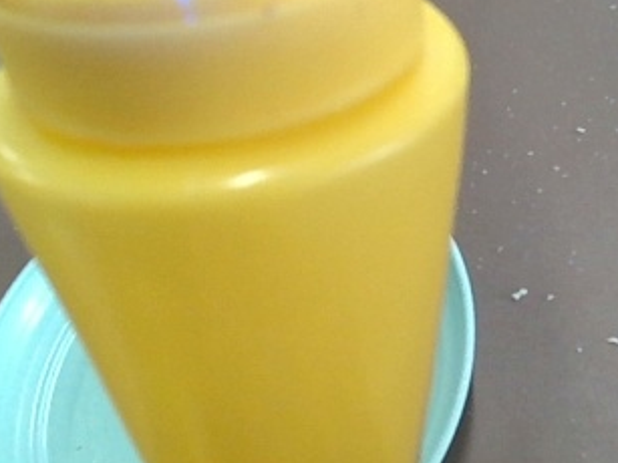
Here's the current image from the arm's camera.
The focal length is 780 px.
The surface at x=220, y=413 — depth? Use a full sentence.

The surface at x=220, y=413 appears at a camera distance of 7 centimetres.

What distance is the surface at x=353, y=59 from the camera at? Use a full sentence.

The surface at x=353, y=59 is at a depth of 6 centimetres.

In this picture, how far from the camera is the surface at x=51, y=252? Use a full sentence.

The z-distance from the camera to the surface at x=51, y=252 is 6 centimetres.

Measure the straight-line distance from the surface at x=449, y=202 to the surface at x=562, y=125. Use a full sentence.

distance from the surface at x=449, y=202 to the surface at x=562, y=125 is roughly 28 centimetres

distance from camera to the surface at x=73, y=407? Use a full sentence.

The depth of the surface at x=73, y=407 is 32 centimetres.

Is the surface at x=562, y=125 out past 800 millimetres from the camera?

No.

